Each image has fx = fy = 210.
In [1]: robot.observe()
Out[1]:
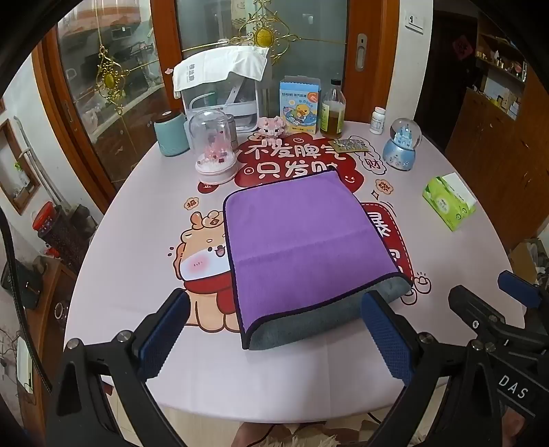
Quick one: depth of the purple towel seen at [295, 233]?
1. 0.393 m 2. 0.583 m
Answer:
1
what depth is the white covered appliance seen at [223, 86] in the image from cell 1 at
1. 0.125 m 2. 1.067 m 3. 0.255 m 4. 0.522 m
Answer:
4
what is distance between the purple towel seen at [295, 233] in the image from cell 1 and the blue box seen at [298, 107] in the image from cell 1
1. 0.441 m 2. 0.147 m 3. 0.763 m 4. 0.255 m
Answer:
1
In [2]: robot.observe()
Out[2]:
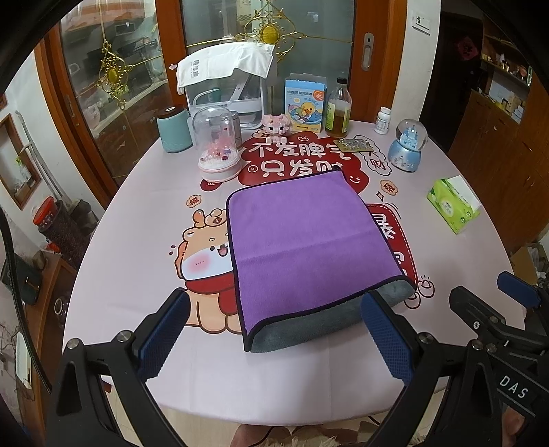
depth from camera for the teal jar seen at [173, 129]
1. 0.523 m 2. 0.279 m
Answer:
1
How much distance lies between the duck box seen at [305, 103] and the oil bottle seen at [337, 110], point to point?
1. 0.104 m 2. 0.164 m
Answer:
1
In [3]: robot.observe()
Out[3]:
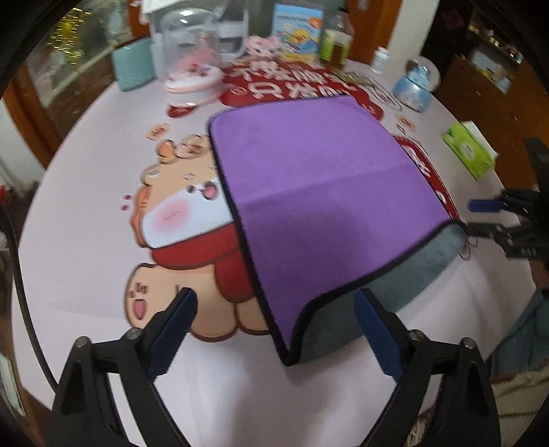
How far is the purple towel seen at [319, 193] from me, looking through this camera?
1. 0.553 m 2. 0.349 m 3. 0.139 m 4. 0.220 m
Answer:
4
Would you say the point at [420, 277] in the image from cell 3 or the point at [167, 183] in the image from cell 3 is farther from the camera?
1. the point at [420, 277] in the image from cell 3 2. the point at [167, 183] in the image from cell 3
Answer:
2
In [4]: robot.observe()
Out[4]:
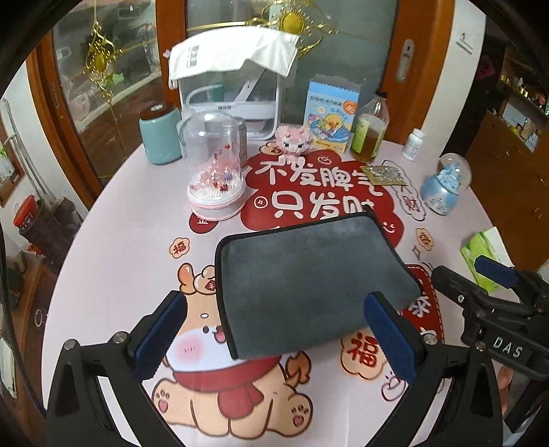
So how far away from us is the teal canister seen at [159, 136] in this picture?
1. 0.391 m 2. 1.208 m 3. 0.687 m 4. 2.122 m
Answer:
1
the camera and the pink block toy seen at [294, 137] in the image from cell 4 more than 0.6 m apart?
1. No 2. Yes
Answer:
1
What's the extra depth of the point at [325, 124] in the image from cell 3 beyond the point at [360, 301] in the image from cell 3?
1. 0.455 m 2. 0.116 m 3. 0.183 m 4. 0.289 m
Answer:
3
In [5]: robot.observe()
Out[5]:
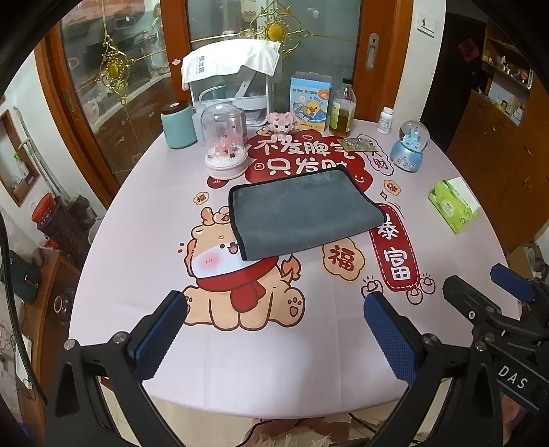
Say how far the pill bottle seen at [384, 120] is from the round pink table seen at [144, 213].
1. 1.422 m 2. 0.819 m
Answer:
2
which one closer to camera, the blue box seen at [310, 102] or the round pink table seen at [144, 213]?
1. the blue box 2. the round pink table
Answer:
2
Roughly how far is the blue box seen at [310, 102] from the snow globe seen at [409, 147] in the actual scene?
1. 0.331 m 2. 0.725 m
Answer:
1
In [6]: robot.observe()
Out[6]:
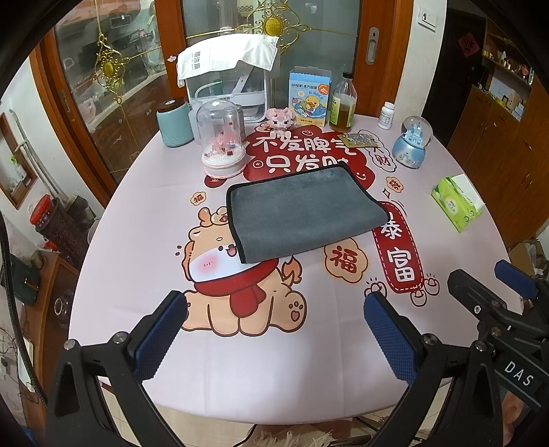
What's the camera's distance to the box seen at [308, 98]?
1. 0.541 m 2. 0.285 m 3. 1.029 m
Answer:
1
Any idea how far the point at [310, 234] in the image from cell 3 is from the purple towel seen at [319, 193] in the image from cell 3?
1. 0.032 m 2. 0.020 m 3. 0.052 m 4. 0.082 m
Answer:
3
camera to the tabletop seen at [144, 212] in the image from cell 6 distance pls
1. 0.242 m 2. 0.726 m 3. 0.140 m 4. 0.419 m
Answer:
4
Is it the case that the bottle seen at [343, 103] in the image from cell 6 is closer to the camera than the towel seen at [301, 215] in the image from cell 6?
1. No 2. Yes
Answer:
1
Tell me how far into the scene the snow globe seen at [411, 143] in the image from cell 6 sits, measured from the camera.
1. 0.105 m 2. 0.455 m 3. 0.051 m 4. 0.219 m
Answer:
2
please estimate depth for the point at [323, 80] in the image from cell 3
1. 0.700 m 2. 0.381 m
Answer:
2
